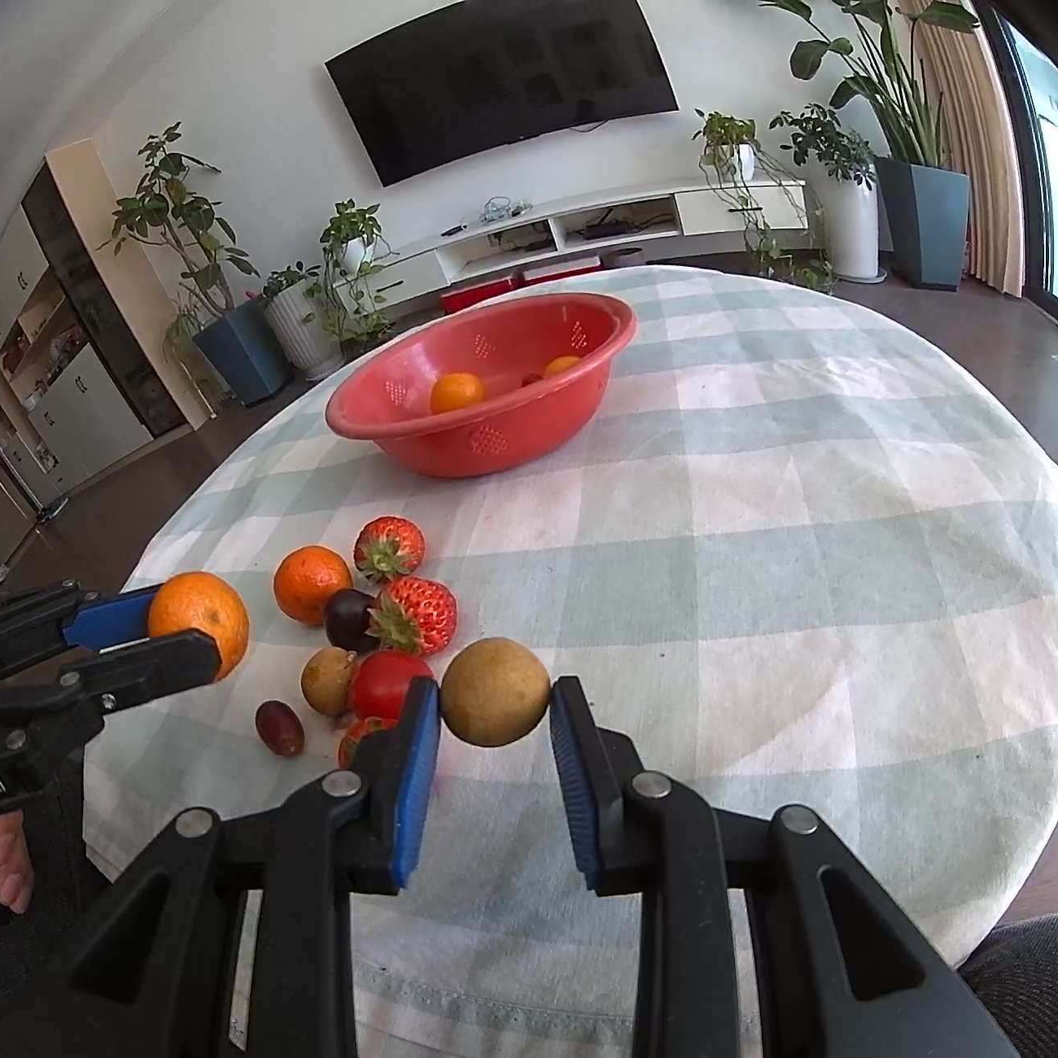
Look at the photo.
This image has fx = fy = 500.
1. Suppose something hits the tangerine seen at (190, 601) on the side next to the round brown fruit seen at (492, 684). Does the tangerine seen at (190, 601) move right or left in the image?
Left
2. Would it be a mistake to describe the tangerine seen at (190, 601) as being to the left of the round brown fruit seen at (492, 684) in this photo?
No
